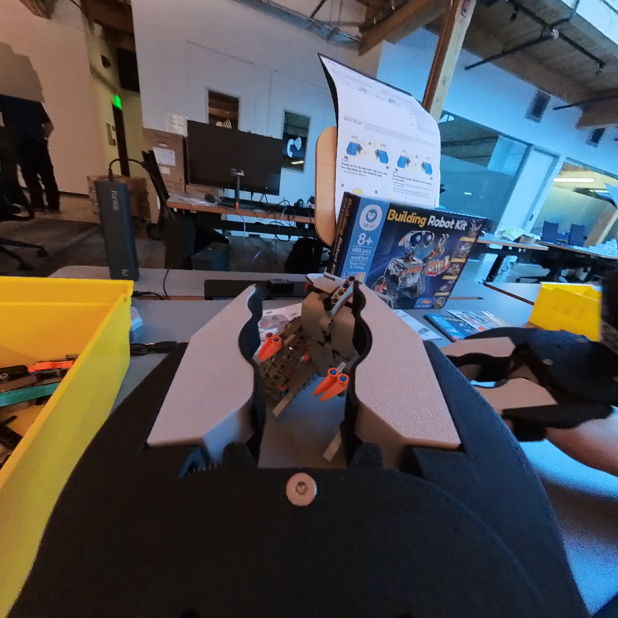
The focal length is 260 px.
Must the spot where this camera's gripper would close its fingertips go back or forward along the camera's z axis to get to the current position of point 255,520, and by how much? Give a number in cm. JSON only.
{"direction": "back", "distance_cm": 10.7}

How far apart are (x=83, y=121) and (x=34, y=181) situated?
161.8 centimetres

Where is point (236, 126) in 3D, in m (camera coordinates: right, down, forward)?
(-1.083, -2.728, 3.886)

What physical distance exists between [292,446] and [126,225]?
487 millimetres

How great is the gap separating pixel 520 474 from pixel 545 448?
34.3 cm

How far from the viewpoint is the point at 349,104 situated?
525mm

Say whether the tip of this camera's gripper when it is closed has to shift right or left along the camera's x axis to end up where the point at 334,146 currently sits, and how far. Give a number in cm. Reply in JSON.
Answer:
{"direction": "right", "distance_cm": 5.3}

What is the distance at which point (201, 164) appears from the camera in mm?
1512

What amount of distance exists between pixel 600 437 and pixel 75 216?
18.057 feet

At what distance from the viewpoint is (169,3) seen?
309.0 cm

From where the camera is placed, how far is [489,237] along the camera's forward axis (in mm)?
2682

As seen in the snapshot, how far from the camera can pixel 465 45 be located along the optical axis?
12.683 ft

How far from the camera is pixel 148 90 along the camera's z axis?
338.3 cm

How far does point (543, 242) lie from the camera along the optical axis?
12.406ft

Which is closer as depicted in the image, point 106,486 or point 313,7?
point 106,486

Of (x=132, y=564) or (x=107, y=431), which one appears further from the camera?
(x=107, y=431)

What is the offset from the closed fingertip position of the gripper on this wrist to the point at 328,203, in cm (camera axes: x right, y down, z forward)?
(4.1, -20.1, 37.7)

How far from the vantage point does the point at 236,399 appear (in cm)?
7.2

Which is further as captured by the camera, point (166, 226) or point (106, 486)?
point (166, 226)

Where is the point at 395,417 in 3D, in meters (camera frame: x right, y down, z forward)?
(0.022, 0.028, 0.067)

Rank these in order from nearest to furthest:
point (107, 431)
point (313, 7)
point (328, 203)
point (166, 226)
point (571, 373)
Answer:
1. point (107, 431)
2. point (571, 373)
3. point (328, 203)
4. point (166, 226)
5. point (313, 7)

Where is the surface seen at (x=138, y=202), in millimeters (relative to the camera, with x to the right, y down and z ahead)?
(-2460, -1534, 3750)

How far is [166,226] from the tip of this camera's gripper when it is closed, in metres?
1.876

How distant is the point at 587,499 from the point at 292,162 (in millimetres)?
4924

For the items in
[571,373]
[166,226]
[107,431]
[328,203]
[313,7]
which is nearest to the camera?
[107,431]

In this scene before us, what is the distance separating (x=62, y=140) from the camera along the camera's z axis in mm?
4327

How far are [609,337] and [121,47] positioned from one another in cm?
694.6
